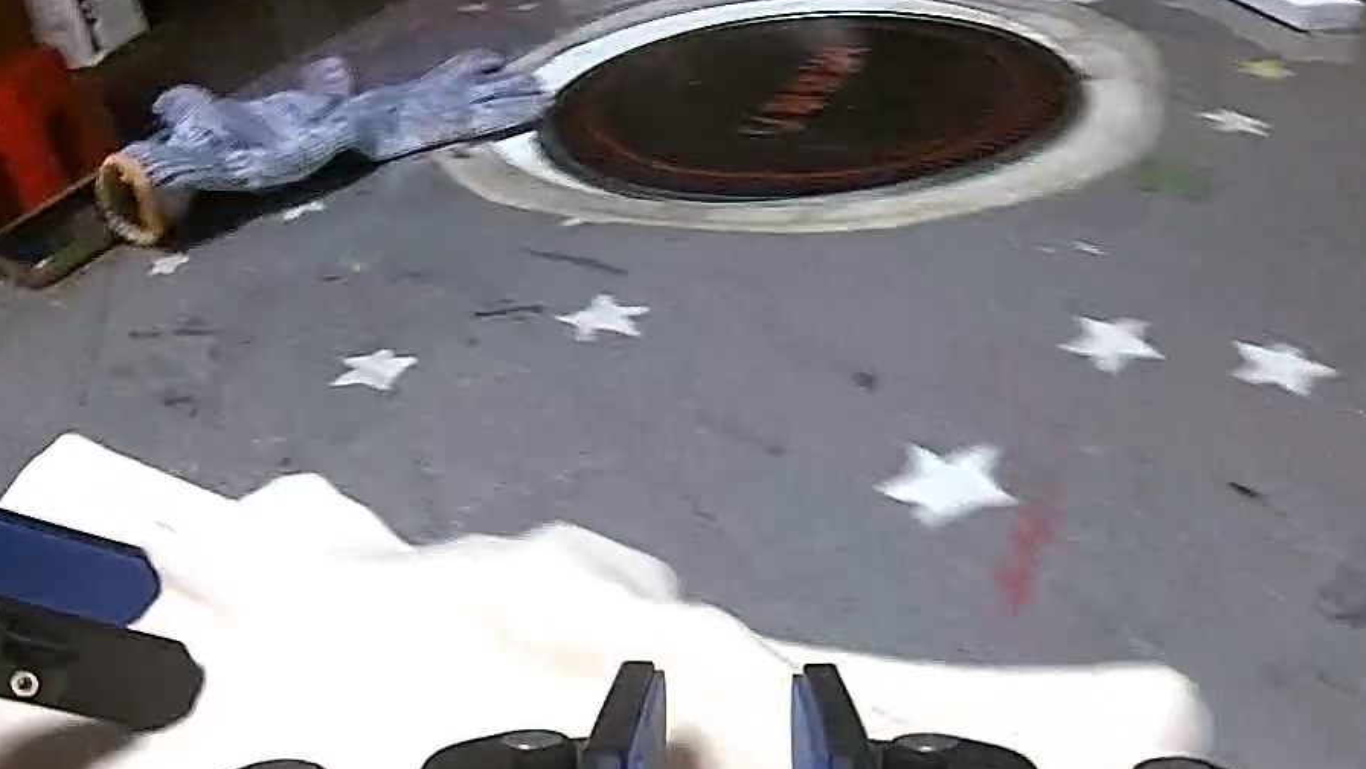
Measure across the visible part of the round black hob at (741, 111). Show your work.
Physical size ~ 23.4 cm
Opposite edges: (540, 133), (1075, 76)
Size in pixels = sqrt((1075 - 540)**2 + (133 - 76)**2) = 538 px
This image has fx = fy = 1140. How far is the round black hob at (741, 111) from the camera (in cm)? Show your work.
Depth = focal length * physical size / size in pixels = 1140 * 23.4 / 538 = 49.6 cm
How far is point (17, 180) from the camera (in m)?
1.701
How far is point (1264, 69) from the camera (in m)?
0.459
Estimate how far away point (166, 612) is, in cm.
22.3
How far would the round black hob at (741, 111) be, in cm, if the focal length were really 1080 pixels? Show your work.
Depth = focal length * physical size / size in pixels = 1080 * 23.4 / 538 = 47.0 cm
